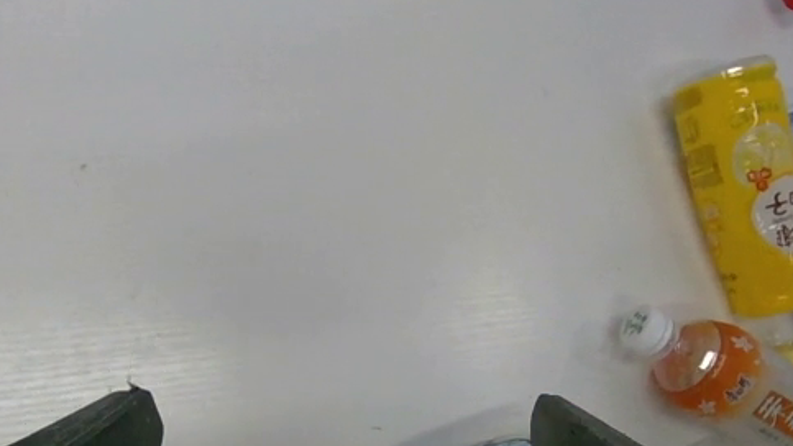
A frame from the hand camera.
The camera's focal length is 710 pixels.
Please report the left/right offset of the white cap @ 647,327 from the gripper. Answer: Something like 7 in right.
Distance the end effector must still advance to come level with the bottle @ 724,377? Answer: Something like 7 in.
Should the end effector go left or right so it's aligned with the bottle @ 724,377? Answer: For the bottle @ 724,377, it's right.
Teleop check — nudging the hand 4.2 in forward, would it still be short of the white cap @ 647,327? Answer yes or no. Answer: Yes
